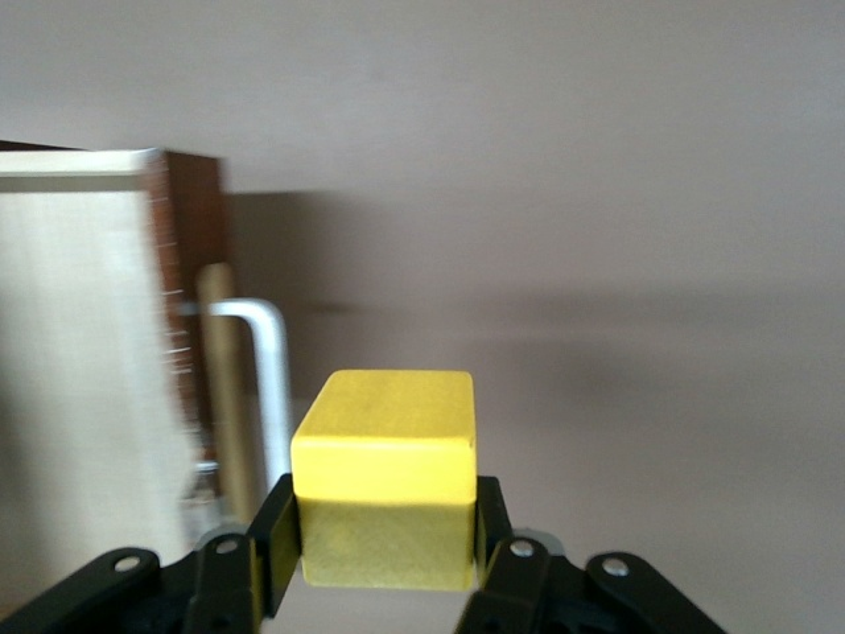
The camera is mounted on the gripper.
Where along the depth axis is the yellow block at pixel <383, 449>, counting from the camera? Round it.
13 centimeters
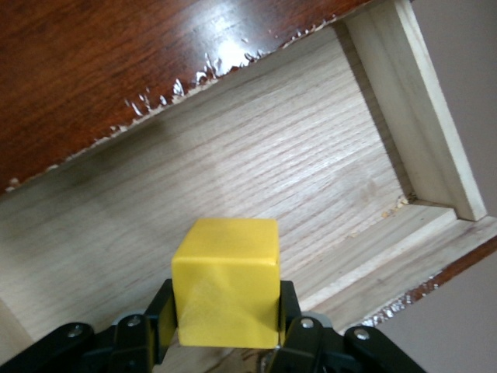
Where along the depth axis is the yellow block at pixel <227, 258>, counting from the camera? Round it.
13 centimeters
